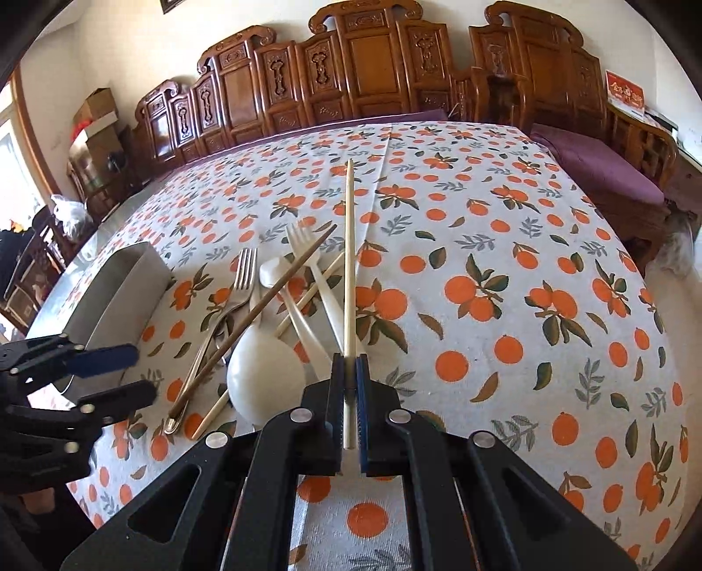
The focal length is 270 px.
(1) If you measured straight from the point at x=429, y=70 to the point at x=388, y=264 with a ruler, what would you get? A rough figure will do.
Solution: approx. 1.15 m
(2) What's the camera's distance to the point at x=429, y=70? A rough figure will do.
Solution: approx. 0.82 m
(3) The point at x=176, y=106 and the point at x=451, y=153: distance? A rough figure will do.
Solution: approx. 1.74 m
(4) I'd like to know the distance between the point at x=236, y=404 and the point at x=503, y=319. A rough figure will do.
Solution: approx. 0.19 m
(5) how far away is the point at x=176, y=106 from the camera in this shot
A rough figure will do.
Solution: approx. 1.11 m
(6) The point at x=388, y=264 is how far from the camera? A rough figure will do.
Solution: approx. 0.22 m
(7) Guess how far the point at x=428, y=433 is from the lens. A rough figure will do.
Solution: approx. 0.07 m
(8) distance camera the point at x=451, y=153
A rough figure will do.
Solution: approx. 0.36 m
